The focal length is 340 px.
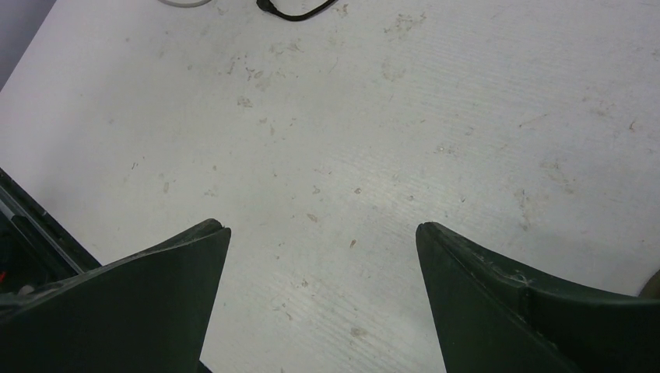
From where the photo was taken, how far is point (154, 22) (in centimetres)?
44.0

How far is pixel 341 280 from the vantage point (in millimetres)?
267

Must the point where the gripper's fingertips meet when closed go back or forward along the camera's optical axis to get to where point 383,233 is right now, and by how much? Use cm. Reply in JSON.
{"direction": "forward", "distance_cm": 11.5}

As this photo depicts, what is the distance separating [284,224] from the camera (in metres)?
0.30

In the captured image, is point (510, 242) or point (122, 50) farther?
point (122, 50)

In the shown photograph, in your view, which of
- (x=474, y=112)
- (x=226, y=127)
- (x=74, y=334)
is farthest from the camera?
(x=226, y=127)

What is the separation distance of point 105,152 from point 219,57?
0.18 meters

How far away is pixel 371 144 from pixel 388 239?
0.266ft

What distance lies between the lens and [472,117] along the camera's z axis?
0.26 metres

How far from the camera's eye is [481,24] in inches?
10.98

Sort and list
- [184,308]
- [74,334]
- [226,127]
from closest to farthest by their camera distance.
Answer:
[74,334]
[184,308]
[226,127]

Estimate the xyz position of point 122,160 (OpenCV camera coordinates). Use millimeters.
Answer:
(-241, -30, 395)

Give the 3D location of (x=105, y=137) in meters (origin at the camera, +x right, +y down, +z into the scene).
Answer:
(-0.276, -0.060, 0.416)

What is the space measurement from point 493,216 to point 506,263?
16.2 centimetres

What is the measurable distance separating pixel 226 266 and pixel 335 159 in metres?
0.14

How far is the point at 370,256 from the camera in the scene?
0.26 m

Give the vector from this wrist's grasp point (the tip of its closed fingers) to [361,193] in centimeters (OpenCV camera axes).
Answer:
(3.1, -1.2, 12.9)

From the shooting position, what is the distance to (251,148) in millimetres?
331

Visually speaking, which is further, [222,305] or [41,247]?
[41,247]

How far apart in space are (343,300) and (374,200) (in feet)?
0.27

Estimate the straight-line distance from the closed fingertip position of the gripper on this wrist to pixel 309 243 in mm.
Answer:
139

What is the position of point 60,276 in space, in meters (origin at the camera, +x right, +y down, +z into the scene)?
(-0.300, 0.102, 0.375)

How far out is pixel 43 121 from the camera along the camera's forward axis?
476 mm

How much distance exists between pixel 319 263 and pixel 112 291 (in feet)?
0.70

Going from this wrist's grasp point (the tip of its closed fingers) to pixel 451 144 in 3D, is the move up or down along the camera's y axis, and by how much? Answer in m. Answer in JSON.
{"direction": "up", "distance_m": 0.051}

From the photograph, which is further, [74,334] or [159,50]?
[159,50]

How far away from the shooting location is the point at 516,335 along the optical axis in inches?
2.86
